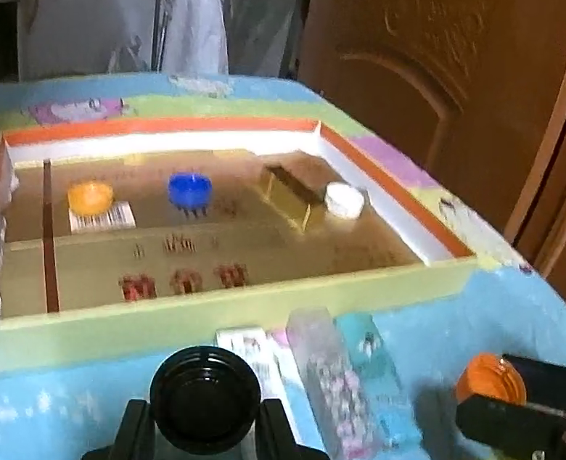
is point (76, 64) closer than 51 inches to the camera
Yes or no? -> no
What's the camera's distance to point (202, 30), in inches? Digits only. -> 56.3
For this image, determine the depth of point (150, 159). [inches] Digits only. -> 14.4
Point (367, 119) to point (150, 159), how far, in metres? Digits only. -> 0.743
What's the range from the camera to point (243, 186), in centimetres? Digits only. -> 34.4
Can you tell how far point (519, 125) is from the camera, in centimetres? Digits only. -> 62.4
